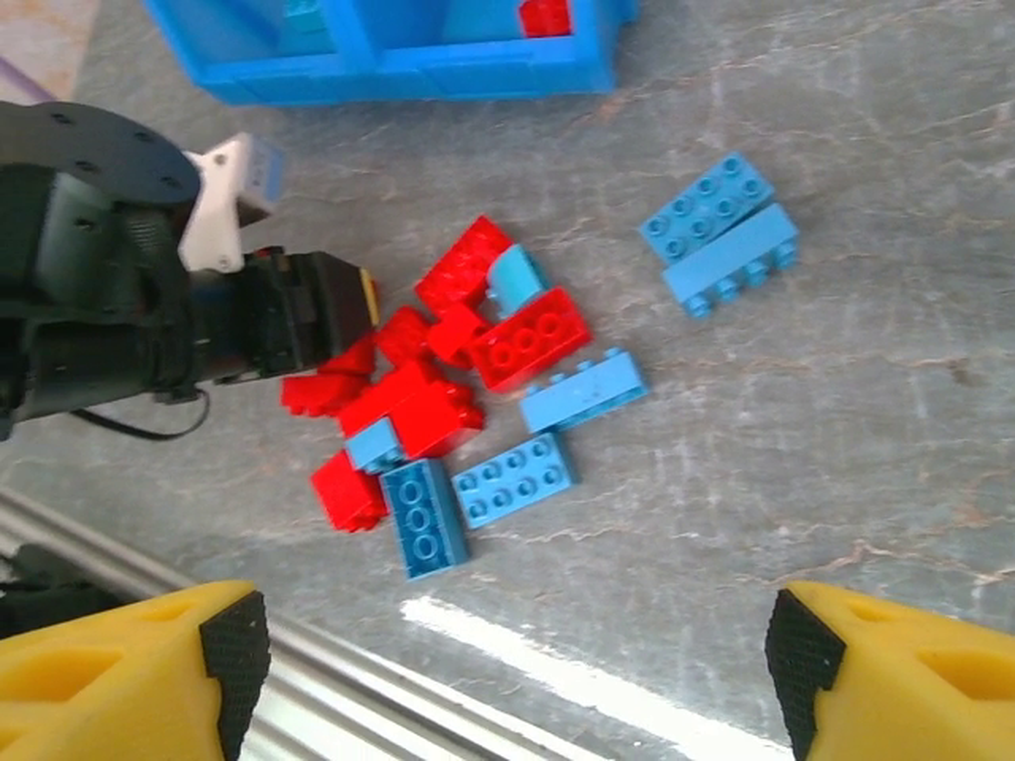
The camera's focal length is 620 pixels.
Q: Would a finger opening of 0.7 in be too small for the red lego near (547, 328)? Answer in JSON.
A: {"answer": true}
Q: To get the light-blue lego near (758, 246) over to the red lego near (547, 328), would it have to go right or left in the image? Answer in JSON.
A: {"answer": "left"}
